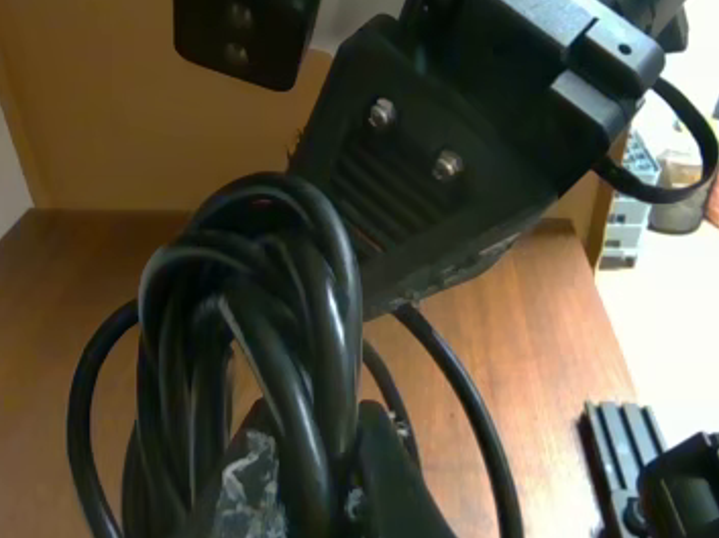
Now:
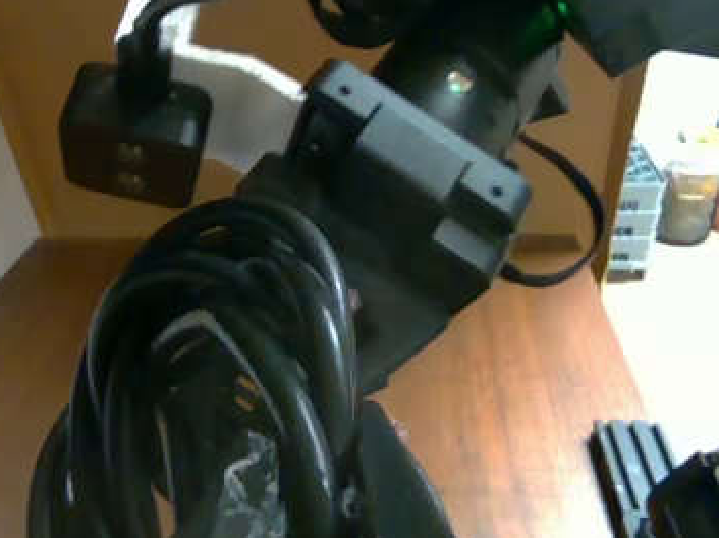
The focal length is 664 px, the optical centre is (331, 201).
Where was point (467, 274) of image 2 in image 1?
moved
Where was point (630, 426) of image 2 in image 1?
[620, 408]
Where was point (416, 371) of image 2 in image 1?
[409, 349]
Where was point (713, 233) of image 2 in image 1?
[705, 223]
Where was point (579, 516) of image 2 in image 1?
[567, 494]
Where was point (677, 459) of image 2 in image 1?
[667, 441]
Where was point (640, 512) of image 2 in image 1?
[628, 492]
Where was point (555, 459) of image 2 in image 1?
[544, 438]
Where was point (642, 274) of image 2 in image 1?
[633, 261]
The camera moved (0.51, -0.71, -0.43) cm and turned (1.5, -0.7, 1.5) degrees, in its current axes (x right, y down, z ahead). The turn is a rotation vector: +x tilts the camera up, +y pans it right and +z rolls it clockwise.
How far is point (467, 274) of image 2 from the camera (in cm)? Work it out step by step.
Same point in image 1: it moved, so can't triangulate
Depth by eye ≈ 16.3 cm
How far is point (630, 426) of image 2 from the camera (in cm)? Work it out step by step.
Same point in image 1: (620, 408)
Lens distortion: small
With the camera's turn undone = (620, 408) rotated by (-1.5, 0.7, -1.5) degrees = (638, 421)
Disparity in x = 638 − 630 = 8 px, too small to triangulate
Depth by eye ≈ 61.1 cm
